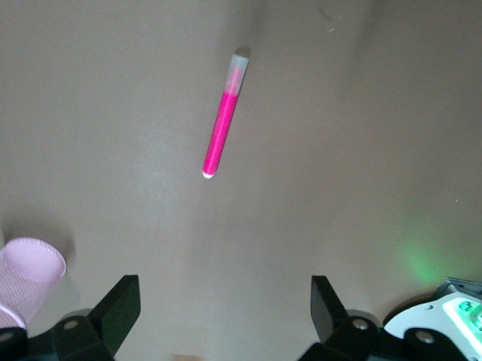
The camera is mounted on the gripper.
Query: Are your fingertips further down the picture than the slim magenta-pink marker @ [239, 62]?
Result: yes
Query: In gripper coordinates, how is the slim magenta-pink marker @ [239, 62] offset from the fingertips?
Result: right 0.7 centimeters / up 16.9 centimeters / forward 13.1 centimeters
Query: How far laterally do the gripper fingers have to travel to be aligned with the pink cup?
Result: left 25.5 centimeters
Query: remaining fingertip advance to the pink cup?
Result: 19.5 centimeters
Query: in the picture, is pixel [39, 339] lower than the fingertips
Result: yes
